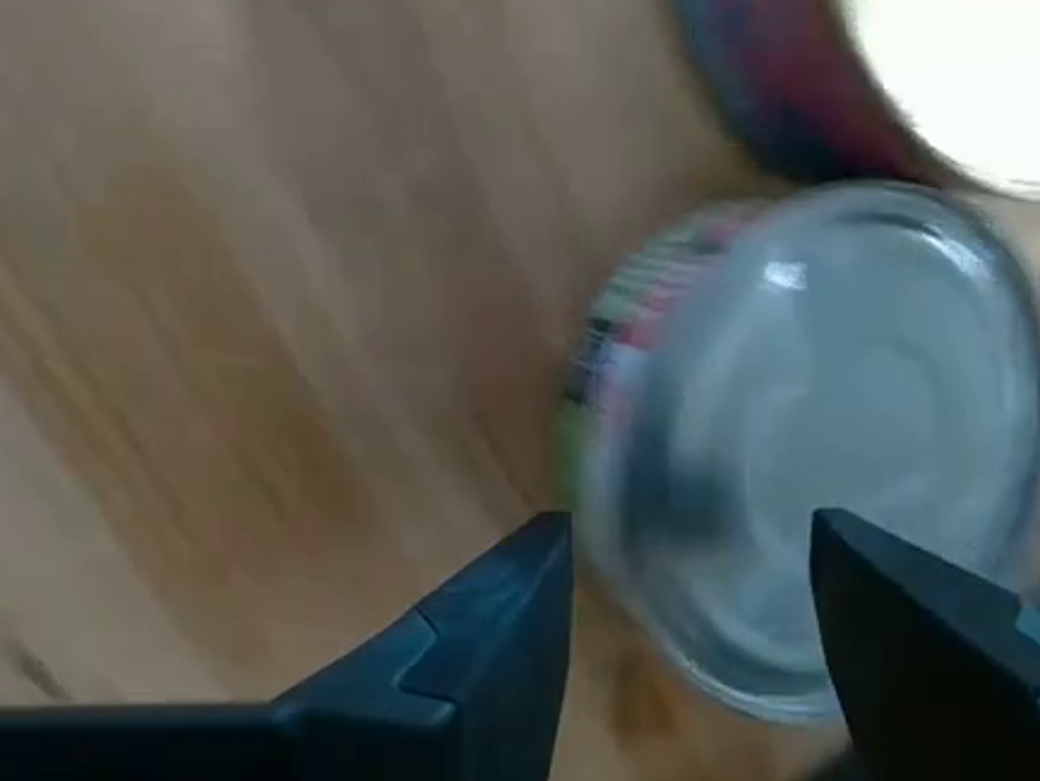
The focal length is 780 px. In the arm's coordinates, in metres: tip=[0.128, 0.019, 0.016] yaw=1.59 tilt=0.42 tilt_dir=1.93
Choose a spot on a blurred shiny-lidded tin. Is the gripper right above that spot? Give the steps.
Blurred shiny-lidded tin: pixel (810, 431)
Going straight down, the gripper lands at: (692, 530)
Offset right in the picture ≈ 0.019 m
Offset up in the picture ≈ 0.013 m
Picture right, in the arm's axes = (cos(yaw), sin(yaw)) = (cos(1.59), sin(1.59)) = (-0.019, 1.000)
Picture up, in the arm's axes = (-sin(yaw), cos(yaw)) = (-1.000, -0.019)
Move = offset right × picture right + offset up × picture up = 0.019 × (-0.019, 1.000) + 0.013 × (-1.000, -0.019) = (-0.013, 0.019) m
Target = tip + move = (0.128, 0.019) + (-0.013, 0.019) = (0.115, 0.038) m
Length of the move = √((-0.013)² + 0.019²) = 0.023 m
Lined up (within 0.02 m)? 0.023 ≥ 0.02, so no
